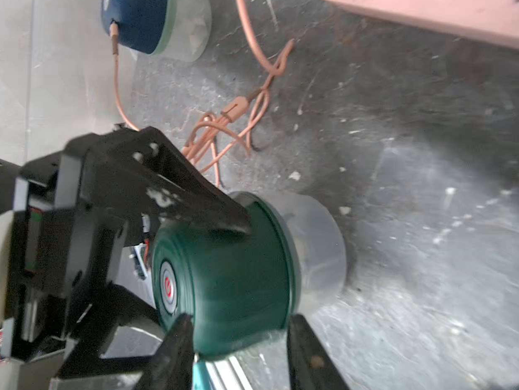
remaining stroke from fingertips to the dark green grinder @ (230,274): 3.8 cm
the dark green grinder @ (230,274) lateral offset from jaws: 0.8 cm left
